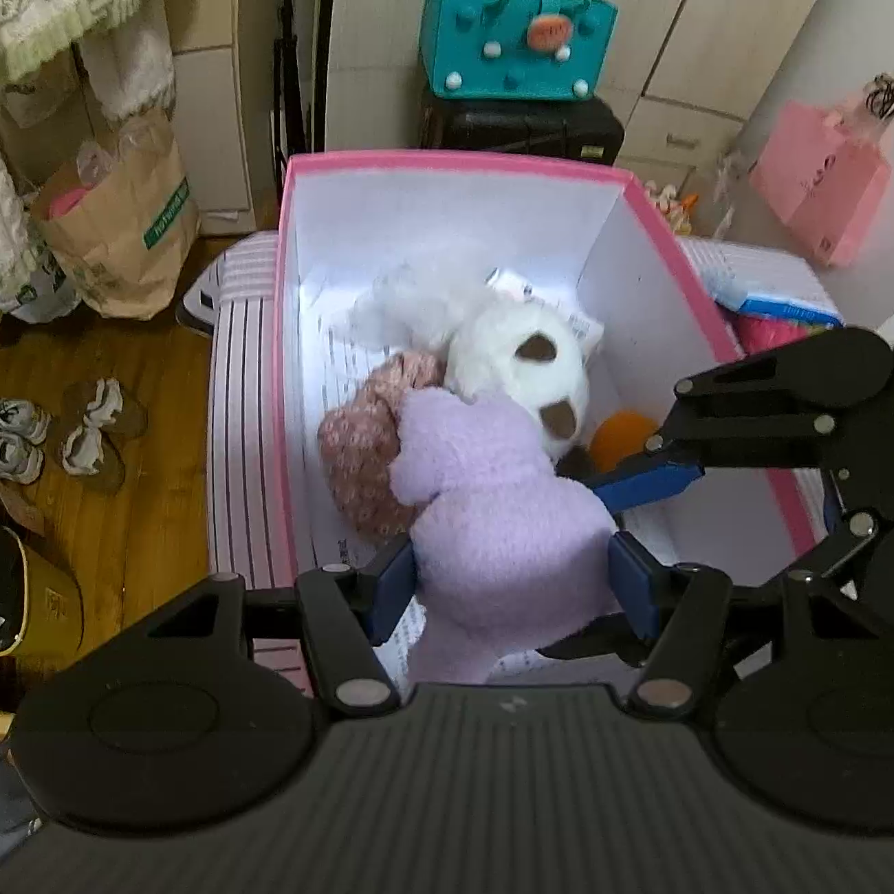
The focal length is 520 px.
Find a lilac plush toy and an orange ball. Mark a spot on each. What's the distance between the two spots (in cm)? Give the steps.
Lilac plush toy: pixel (497, 522), depth ≈ 14.5 cm
Orange ball: pixel (618, 437), depth ≈ 28.3 cm
Difference in the image plane ≈ 6.7 cm
Depth difference = 28.3 − 14.5 = 13.8 cm
Straight-line distance = √(difference in the image plane² + depth difference²) = √(6.7² + 13.8²) = 15.3 cm
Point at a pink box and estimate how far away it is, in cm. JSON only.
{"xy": [450, 168], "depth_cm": 25.8}
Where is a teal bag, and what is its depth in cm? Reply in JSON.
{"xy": [516, 45], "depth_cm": 65.3}
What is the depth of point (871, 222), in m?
0.796
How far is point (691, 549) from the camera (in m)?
0.274
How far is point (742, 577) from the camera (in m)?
0.234
